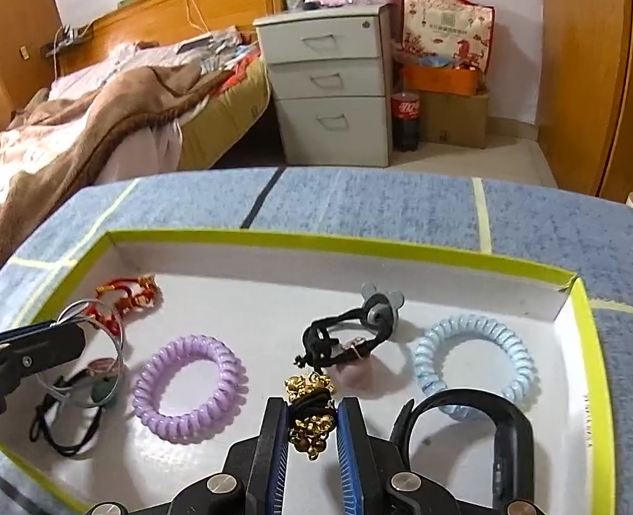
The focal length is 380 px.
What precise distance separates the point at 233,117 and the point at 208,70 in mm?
289

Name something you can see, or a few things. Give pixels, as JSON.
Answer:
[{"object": "gold bead bracelet", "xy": [309, 423]}, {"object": "black band", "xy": [490, 432]}, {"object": "pale blue coil band", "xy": [475, 361]}, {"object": "grey charm", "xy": [343, 333]}, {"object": "purple coil band", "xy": [189, 389]}]

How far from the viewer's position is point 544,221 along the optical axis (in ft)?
0.719

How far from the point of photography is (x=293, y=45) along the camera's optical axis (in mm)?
1064

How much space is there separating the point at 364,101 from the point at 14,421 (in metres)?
1.223

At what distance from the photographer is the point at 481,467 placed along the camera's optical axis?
0.384 feet

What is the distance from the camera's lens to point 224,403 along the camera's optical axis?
147 millimetres

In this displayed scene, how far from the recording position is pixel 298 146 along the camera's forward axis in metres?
1.332

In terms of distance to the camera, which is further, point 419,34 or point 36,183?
point 419,34

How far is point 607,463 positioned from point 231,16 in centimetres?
174.6

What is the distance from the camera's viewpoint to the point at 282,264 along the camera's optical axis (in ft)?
0.644

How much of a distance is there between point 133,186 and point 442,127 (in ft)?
4.246

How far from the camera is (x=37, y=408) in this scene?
0.484 ft

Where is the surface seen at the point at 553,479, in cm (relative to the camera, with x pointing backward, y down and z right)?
(-10.7, 8.1, 9.4)

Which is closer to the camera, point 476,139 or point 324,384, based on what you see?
point 324,384

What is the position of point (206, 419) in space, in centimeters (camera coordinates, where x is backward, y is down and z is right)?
(-14.2, 6.6, -4.6)

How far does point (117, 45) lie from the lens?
5.104ft

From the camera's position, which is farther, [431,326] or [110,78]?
[110,78]
